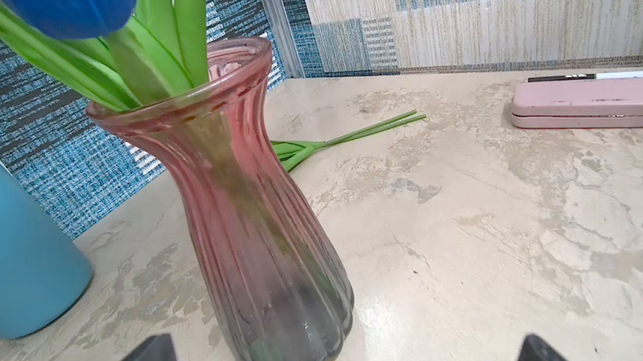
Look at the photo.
Right now, the pink vase is 12.4 cm from the gripper tips.
Depth-wise, along the approach, the pink case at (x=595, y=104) lies in front of the fingers by 32.3 cm.
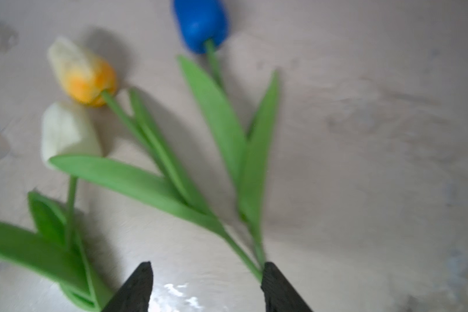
Right now, the yellow tulip at (x=85, y=77) is 13.2 cm from the gripper tips.
Depth-wise, along the approach, the blue tulip at (x=200, y=23) lies in front of the fingers by 8.2 cm.
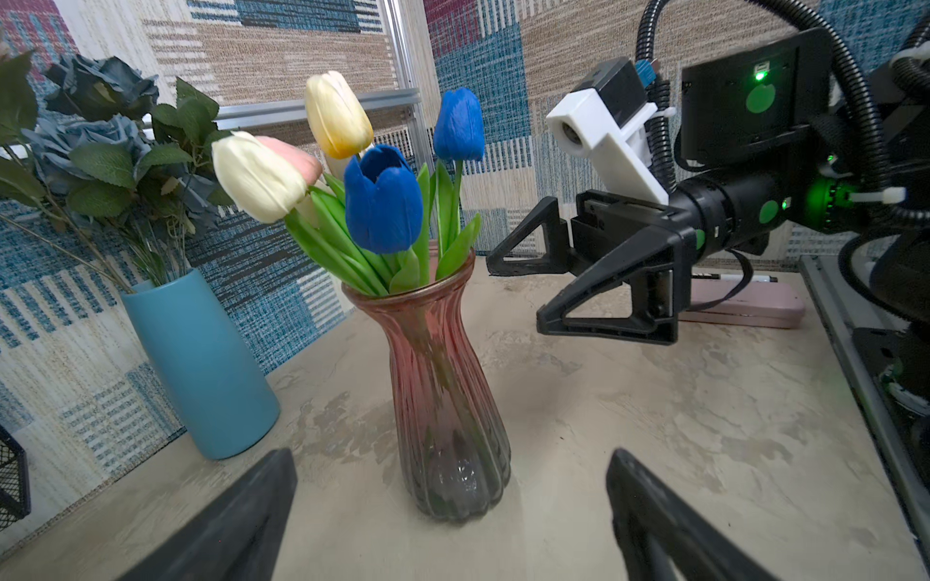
Right now, the tall blue vase is 39.5 cm from the gripper tips.
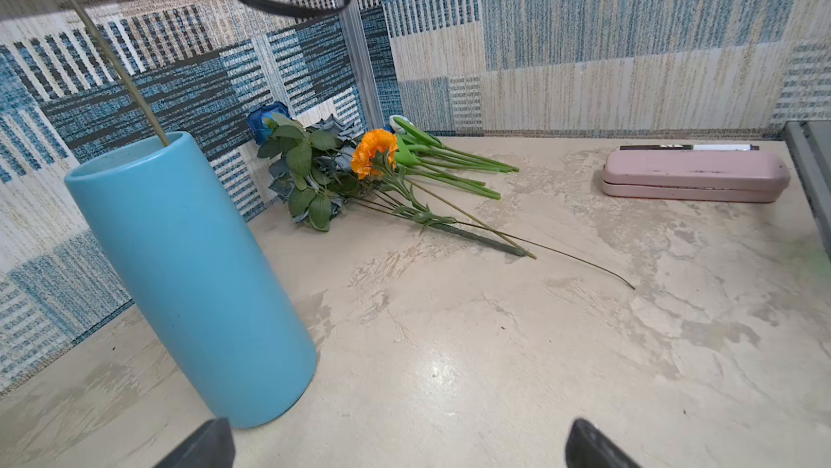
Right now, the orange bloom is 43.3 cm from the gripper tips.
